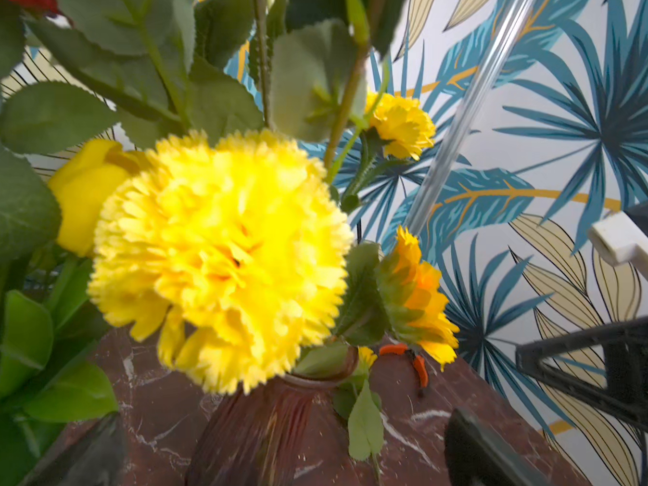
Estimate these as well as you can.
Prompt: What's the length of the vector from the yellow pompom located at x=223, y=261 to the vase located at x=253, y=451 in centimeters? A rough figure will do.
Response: 23

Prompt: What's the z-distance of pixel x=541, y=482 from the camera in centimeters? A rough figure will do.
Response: 7

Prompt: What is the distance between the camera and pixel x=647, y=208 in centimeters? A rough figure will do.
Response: 26

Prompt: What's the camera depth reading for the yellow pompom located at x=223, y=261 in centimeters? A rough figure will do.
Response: 8

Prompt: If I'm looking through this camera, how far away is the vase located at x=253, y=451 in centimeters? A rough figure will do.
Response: 25

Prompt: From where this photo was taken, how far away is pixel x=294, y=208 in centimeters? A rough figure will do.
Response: 8

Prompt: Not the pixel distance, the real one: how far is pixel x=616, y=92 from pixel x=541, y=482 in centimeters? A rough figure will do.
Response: 74

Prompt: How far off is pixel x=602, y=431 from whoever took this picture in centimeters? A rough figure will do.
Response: 61

